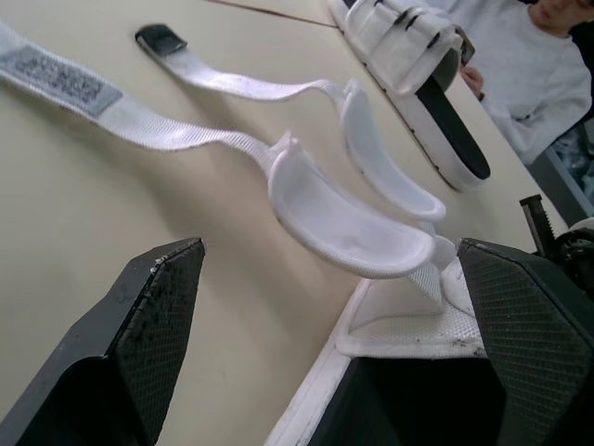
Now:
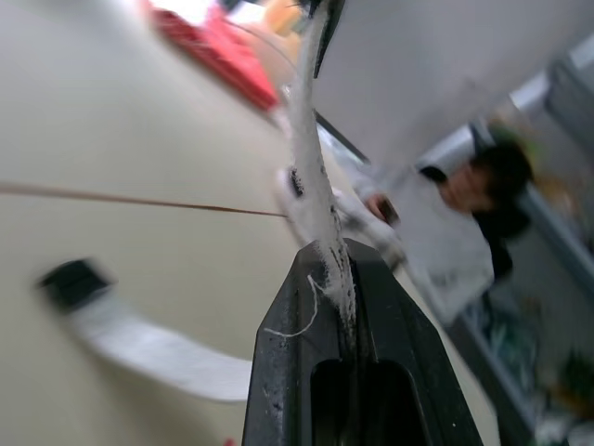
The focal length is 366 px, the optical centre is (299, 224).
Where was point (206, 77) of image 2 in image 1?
out of view
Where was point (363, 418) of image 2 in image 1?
on the gripper
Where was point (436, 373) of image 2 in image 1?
on the gripper
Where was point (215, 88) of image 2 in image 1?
out of view
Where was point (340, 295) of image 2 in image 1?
moved
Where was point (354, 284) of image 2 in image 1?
on the gripper
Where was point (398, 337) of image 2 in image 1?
on the gripper
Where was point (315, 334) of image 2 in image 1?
on the gripper
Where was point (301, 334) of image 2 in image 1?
on the gripper
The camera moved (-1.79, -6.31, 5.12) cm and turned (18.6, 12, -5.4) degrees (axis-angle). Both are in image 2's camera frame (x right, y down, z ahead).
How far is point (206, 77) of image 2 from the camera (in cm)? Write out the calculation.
Same point in image 1: out of view, so can't triangulate
Depth by eye ≈ 41.3 cm
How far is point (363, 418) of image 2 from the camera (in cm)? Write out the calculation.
Same point in image 1: it moves with the camera, so can't triangulate
Depth by eye ≈ 6.2 cm
